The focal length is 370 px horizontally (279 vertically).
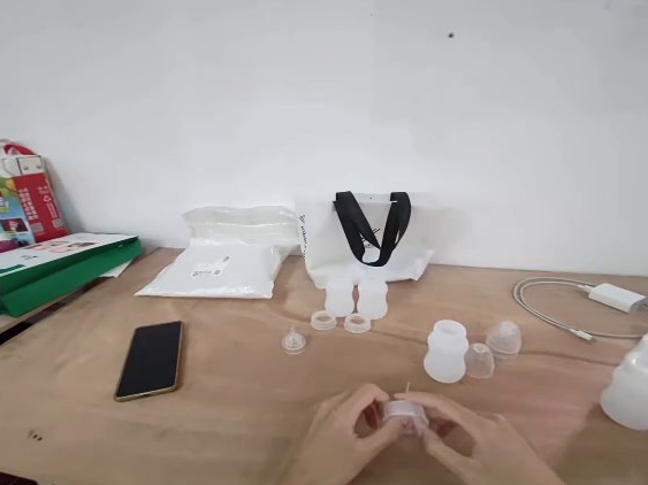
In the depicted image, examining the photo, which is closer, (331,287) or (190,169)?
(331,287)

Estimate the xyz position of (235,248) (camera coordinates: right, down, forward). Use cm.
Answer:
(-20.5, 1.6, 84.3)

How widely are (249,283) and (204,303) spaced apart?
107mm

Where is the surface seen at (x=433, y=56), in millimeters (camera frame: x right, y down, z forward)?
(188, -424, 599)

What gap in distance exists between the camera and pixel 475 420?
13.99 inches

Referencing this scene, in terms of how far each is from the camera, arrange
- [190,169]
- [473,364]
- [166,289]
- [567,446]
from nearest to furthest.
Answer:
1. [567,446]
2. [473,364]
3. [166,289]
4. [190,169]

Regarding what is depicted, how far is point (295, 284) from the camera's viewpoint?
2.538 ft

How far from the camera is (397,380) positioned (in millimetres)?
531

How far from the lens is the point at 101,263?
838 millimetres

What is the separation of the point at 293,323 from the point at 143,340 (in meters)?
0.245

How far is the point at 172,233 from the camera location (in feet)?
3.129

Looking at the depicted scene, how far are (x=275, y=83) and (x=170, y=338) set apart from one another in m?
0.622

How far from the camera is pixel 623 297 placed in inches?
27.04

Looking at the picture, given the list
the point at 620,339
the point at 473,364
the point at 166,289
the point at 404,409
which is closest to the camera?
the point at 404,409

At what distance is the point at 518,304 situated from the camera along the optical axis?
69.0 centimetres

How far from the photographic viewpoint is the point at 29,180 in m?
0.845

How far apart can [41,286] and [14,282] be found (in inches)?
2.11

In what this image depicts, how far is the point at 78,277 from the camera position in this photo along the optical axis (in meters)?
0.785

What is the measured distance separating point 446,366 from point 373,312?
6.41 inches

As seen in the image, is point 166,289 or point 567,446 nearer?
point 567,446

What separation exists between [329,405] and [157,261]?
0.664 m

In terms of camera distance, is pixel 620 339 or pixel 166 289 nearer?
pixel 620 339

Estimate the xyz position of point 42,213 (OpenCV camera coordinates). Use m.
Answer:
(-0.706, -0.096, 0.885)
